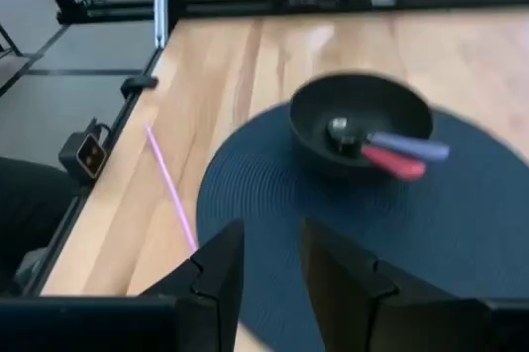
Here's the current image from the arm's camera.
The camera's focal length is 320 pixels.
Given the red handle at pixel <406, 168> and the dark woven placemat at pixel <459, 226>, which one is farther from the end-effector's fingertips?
dark woven placemat

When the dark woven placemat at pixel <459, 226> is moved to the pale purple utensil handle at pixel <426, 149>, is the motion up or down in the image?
up

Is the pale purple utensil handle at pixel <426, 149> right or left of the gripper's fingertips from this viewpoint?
right

